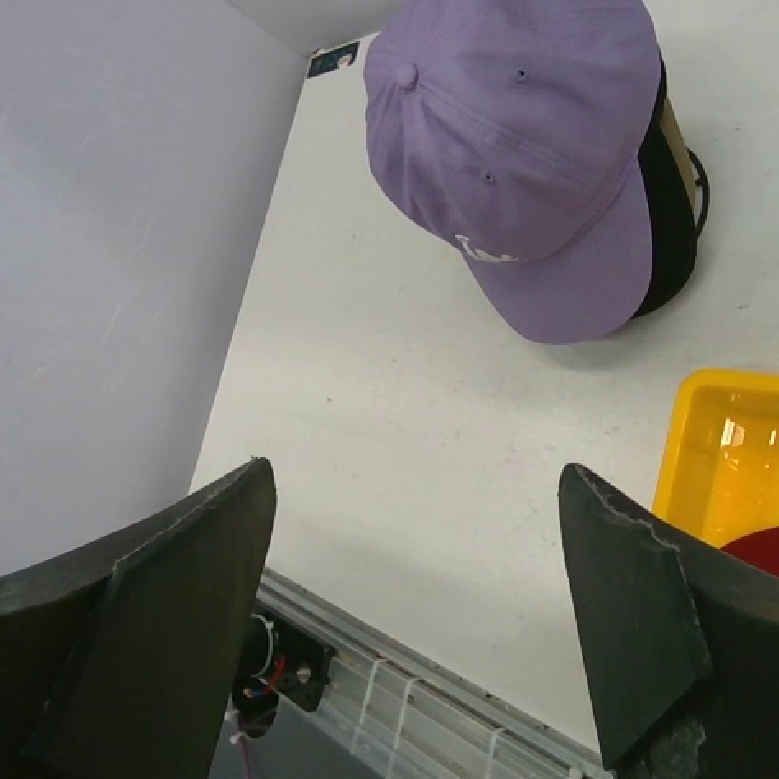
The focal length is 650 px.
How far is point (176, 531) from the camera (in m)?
0.10
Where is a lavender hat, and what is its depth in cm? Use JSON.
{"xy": [513, 107], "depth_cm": 35.3}
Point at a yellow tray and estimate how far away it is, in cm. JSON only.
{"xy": [765, 451], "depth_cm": 43.8}
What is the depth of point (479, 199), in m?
0.39
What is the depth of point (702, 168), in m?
0.51
